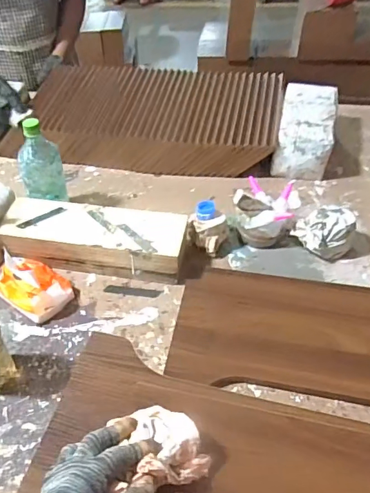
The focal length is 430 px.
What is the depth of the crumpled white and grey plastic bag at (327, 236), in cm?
77.5
